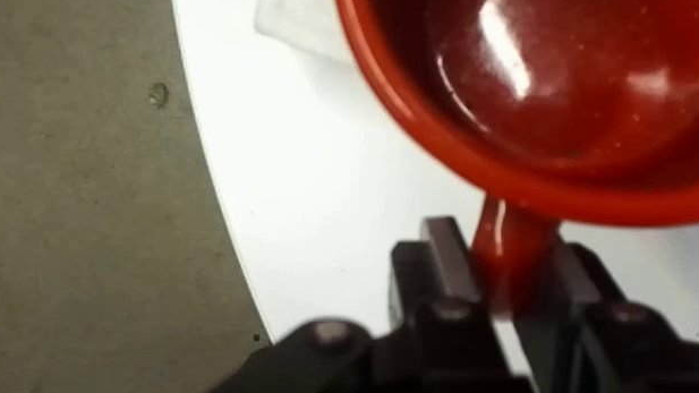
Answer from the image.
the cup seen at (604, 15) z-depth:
17cm.
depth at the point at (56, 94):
120cm.
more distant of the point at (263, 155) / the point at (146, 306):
The point at (146, 306).
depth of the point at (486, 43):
17cm.
